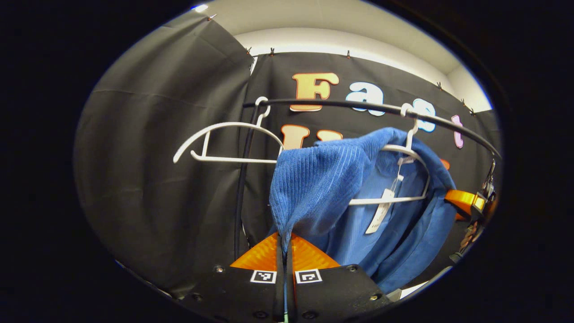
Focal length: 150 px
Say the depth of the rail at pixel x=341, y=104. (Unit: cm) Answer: 24.8
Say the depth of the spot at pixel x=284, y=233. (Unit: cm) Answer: 11.5
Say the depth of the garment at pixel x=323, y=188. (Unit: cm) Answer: 12.1
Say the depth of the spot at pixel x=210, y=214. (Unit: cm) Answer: 72.2
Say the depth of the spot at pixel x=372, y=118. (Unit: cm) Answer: 62.6
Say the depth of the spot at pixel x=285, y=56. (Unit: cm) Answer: 72.0
